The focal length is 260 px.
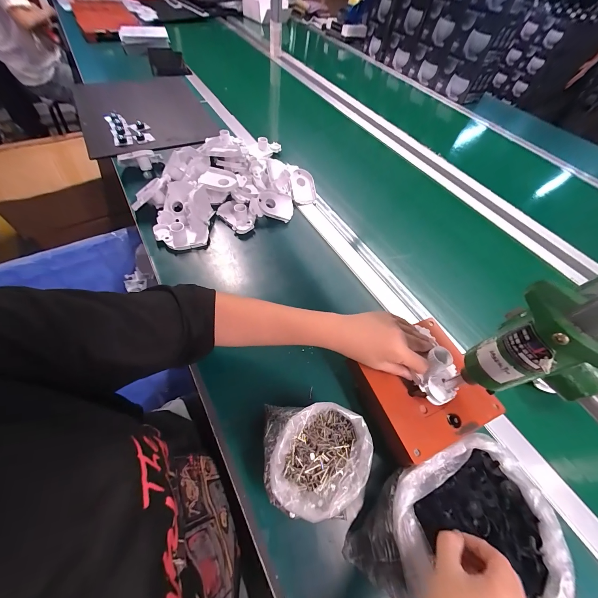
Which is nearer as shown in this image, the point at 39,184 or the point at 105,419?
the point at 105,419

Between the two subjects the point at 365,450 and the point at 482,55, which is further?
the point at 482,55

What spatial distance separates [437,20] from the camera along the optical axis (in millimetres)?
984

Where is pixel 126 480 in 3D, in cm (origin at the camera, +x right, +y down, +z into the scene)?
(-13.3, 14.0, 19.9)

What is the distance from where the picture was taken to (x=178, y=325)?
308 millimetres

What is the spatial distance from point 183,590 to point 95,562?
8.7 cm

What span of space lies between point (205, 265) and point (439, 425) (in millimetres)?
464

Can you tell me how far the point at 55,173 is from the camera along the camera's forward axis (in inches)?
41.37

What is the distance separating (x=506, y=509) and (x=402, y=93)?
1530 millimetres

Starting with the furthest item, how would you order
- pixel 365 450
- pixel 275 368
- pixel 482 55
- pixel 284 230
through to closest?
pixel 482 55, pixel 284 230, pixel 275 368, pixel 365 450

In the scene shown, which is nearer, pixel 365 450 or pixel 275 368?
pixel 365 450

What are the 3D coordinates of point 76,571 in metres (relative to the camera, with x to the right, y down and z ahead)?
(-0.138, 0.169, 0.160)

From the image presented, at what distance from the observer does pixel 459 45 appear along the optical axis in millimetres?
951

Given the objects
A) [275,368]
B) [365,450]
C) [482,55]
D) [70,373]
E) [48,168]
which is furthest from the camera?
[48,168]

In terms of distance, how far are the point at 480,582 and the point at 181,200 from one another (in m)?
0.670

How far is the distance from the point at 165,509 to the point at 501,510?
35.9 centimetres

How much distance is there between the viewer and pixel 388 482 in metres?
0.316

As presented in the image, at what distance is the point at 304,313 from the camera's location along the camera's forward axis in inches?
13.38

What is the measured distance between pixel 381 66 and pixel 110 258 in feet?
4.608

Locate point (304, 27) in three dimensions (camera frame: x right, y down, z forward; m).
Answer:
(0.034, -1.624, 1.539)

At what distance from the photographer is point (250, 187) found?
0.623 m

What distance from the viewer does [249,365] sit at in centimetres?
41.2

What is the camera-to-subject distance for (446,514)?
0.967 ft
